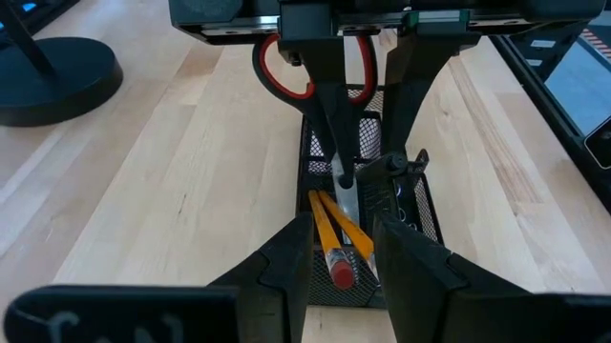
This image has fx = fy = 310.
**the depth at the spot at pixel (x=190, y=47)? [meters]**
Roughly 0.458 m.

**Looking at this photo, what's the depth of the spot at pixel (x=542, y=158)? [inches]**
Roughly 13.1 in.

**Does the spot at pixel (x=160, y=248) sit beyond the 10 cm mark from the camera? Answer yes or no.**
Yes

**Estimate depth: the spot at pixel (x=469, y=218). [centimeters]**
Close to 28.0 cm.

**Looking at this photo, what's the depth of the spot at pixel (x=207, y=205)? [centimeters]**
27.6 cm, roughly.

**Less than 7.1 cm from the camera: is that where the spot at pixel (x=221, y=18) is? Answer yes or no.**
No

